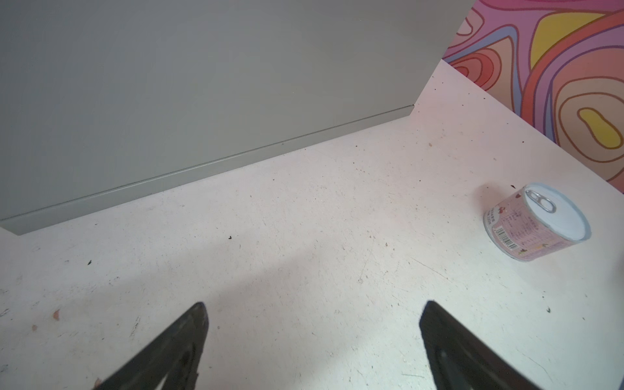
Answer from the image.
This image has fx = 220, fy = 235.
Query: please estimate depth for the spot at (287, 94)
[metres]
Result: 0.24 m.
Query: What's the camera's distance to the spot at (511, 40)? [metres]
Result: 0.53 m.
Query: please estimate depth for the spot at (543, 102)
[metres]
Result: 0.51 m.
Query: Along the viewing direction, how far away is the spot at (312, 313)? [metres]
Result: 0.20 m.
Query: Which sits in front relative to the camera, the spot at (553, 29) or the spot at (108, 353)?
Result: The spot at (108, 353).
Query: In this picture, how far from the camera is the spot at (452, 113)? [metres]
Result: 0.46 m.
